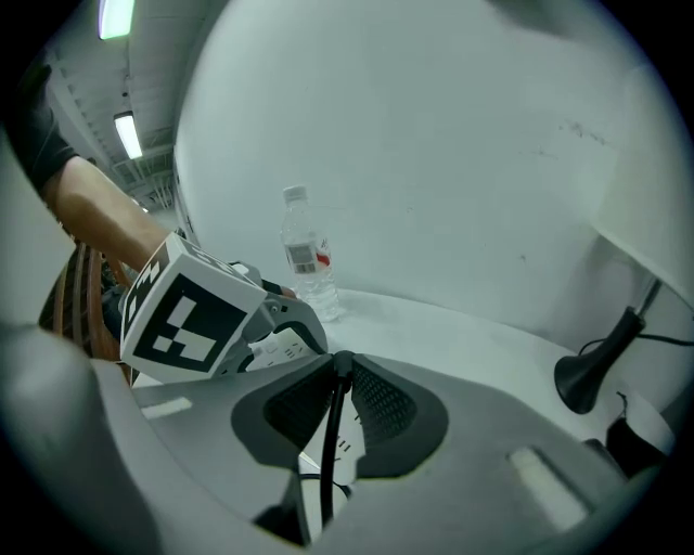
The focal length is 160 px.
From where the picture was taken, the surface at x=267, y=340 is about 0.23 m away.
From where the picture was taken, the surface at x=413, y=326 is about 0.25 m away.
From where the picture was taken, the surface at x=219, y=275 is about 0.08 m away.
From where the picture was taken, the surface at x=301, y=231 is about 0.21 m away.
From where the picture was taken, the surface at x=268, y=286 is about 0.16 m away.
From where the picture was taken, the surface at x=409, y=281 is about 0.30 m away.
